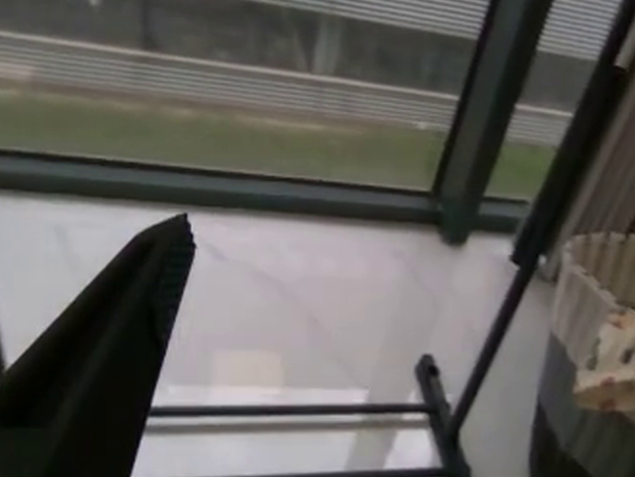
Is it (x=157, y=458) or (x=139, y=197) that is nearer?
(x=157, y=458)

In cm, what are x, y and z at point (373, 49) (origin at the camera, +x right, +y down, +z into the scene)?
(13.7, -46.0, 154.6)

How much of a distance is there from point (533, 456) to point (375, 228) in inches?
29.99

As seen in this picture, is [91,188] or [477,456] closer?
[477,456]

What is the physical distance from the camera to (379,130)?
65.95 inches

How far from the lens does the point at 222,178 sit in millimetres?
1700

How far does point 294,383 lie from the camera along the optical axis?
125.5 cm

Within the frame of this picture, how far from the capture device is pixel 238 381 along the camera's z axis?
1240 millimetres

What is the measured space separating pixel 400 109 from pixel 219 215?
54.4 centimetres

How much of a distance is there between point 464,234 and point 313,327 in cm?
57.5

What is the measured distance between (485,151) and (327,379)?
0.743 m

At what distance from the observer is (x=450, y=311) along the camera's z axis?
1507 millimetres

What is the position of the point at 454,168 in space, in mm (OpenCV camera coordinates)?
(377, -190, 1723)

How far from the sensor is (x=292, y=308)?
1.429 meters

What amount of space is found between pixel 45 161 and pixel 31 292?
416 millimetres

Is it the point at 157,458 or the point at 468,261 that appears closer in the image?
the point at 157,458

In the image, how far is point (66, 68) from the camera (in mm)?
1527

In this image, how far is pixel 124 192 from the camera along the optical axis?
163.2 centimetres

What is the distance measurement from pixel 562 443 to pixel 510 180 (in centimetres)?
87.9

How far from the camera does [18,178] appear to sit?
1.585 metres

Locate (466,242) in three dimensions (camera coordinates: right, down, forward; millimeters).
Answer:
(416, 12, 1748)
